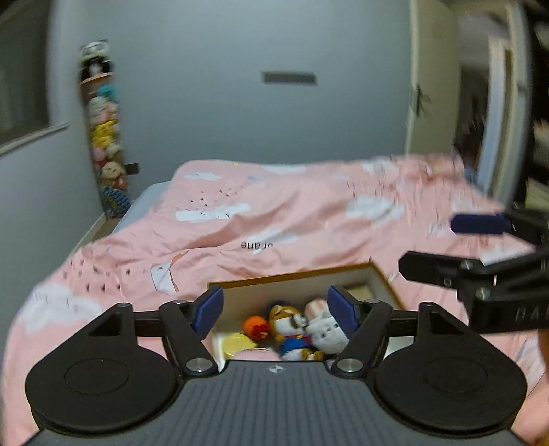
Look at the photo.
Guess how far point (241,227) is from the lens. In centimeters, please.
64.9 centimeters
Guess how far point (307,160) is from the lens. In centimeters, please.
199.1 centimeters
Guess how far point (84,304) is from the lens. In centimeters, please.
36.6 centimeters
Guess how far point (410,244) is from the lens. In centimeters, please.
61.7 centimeters
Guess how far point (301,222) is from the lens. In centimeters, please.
65.9 centimeters
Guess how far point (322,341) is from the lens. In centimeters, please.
35.4 centimeters
